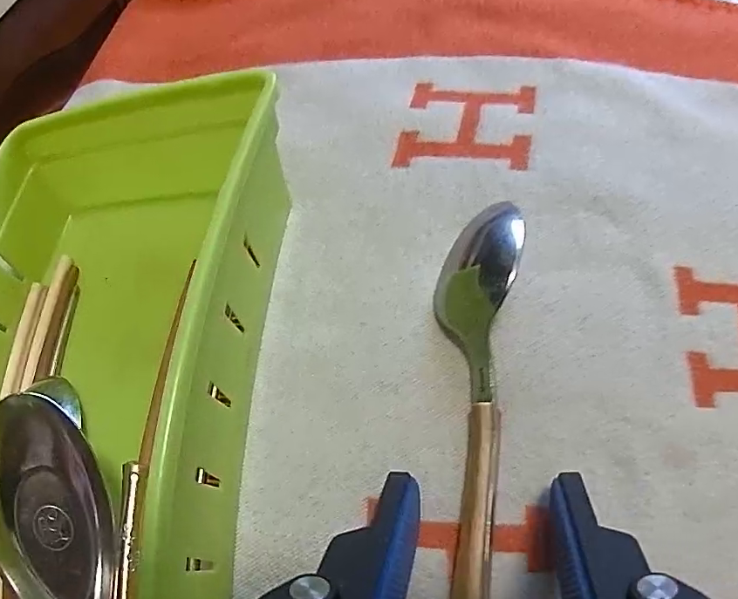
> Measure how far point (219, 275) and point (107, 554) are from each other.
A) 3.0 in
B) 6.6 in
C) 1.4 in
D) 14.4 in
A) 3.0 in
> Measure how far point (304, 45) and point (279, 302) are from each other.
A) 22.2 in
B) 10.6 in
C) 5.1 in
C) 5.1 in
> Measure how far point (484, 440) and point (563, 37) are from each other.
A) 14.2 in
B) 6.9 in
B) 6.9 in
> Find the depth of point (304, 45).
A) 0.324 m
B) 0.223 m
B) 0.223 m
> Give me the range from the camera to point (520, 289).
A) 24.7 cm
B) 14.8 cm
B) 14.8 cm
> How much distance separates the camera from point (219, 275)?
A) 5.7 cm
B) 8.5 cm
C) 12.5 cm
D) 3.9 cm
C) 12.5 cm
